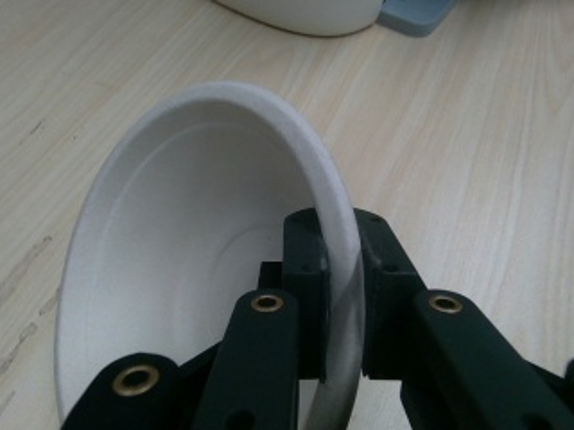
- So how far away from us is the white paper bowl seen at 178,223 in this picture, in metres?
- I'd estimate 0.168 metres.
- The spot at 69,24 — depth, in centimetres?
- The camera is 27.7 centimetres from the spot at 69,24.
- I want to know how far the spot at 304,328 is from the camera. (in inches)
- 3.1 inches or so.
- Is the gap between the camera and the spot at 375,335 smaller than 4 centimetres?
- No.
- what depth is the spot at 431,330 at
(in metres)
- About 0.063 metres.
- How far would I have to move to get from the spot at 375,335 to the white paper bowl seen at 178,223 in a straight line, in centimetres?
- It comes to 11.3 centimetres.
